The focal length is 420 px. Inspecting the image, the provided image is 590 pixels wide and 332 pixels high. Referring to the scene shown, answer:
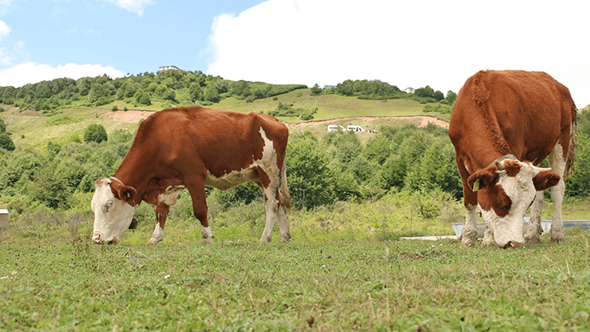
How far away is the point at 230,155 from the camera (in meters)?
9.59

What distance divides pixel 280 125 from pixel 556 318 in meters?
8.80

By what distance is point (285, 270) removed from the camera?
5.00m

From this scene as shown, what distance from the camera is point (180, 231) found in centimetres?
1639

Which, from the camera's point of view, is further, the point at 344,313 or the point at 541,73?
the point at 541,73

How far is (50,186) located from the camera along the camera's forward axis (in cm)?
2951

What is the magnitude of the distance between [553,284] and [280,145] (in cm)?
771

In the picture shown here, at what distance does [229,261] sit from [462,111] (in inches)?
196

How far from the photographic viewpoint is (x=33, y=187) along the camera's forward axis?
29709mm

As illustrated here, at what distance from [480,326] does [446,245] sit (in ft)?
19.4

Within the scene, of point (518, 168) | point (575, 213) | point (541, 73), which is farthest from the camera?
point (575, 213)

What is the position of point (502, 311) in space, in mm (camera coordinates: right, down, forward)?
(1385, 969, 2804)

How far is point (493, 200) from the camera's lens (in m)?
6.63

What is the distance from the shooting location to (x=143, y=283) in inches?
161

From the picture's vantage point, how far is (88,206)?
27.0m

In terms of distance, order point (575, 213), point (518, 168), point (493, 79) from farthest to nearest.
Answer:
point (575, 213)
point (493, 79)
point (518, 168)

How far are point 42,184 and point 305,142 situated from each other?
1920cm

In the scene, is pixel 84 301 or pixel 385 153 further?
pixel 385 153

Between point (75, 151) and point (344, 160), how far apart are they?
3814cm

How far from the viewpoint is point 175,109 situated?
9632 mm

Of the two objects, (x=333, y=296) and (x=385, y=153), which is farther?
(x=385, y=153)

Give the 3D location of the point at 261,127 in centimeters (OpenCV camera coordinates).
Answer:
(-82, -94, 1031)

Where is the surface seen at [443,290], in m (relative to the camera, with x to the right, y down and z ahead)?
(1.23, 1.03, 3.48)
